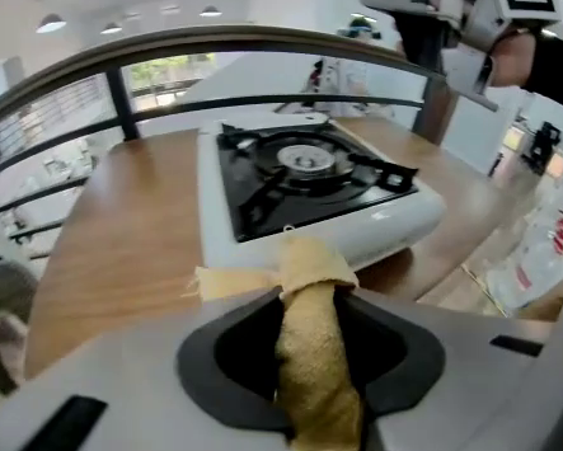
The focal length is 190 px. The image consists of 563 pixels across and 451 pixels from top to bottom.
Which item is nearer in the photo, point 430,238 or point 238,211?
point 238,211

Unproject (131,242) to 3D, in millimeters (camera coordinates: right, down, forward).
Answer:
(-206, 29, 236)

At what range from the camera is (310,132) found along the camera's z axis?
264 mm

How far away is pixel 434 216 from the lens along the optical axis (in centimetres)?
17.2

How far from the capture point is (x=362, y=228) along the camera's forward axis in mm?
154

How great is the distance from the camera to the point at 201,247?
235 millimetres

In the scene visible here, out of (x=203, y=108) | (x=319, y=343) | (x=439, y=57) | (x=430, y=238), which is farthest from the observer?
(x=203, y=108)

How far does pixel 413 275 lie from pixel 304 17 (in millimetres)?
3786

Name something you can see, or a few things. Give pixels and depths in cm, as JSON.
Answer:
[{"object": "dark railing", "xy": [280, 36], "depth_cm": 41.5}, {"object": "yellow cloth", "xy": [308, 352], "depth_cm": 7.9}]

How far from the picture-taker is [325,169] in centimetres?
21.0

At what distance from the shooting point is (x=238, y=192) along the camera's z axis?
18.5 cm

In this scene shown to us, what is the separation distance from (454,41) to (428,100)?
1047 mm

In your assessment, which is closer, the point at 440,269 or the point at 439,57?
the point at 439,57

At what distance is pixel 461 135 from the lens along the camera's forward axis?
189.1cm

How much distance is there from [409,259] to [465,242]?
0.12 metres

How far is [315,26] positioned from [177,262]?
352.3cm

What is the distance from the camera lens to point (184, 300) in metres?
0.19

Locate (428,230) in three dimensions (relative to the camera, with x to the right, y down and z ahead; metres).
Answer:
(0.169, 0.011, 0.185)
